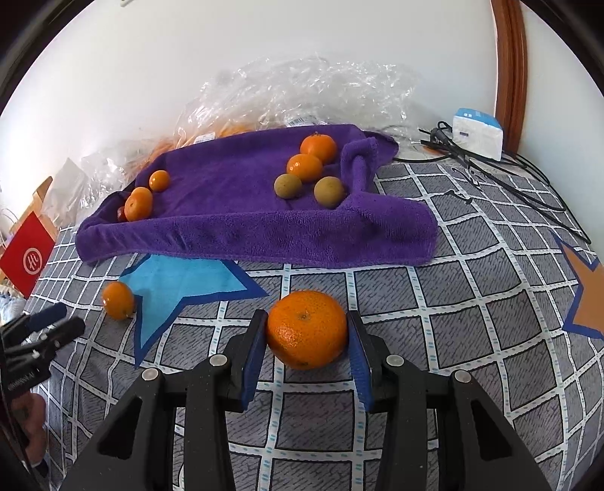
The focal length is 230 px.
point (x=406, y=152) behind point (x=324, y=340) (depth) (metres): 0.177
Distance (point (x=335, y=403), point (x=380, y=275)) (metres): 0.085
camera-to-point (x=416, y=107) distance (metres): 0.368
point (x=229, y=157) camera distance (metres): 0.311
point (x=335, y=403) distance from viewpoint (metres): 0.098
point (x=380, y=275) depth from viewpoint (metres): 0.148
